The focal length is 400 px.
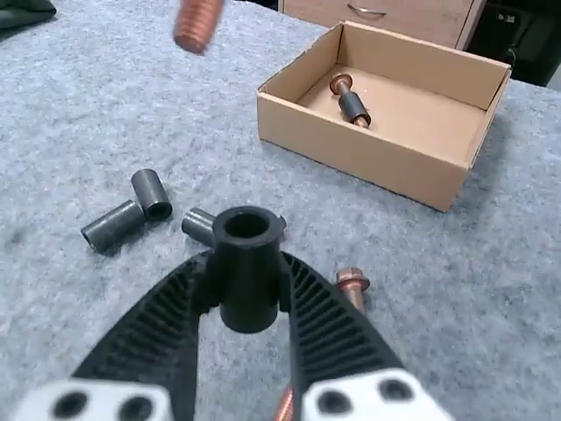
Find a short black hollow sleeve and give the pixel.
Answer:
[247,235]

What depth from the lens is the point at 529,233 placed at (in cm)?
25.7

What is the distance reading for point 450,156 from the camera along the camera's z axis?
30.1cm

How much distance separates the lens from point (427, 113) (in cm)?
33.9

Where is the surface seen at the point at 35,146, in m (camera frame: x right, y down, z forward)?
(-0.182, -0.045, 0.303)

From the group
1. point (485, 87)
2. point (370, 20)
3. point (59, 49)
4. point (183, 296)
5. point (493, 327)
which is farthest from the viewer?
point (370, 20)

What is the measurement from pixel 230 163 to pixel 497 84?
0.751 ft

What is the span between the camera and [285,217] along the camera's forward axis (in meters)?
0.262

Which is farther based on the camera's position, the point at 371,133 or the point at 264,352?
the point at 371,133

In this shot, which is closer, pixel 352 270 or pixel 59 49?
pixel 352 270

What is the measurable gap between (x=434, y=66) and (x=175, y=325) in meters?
0.334

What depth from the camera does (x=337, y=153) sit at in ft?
0.922

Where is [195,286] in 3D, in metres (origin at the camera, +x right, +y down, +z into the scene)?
(-0.022, 0.022, 0.110)

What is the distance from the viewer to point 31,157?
29.5 centimetres

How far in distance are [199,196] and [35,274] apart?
106 millimetres

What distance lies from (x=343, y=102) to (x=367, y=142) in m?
0.077

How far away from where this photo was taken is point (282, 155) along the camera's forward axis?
0.303m

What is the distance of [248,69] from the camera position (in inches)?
15.15
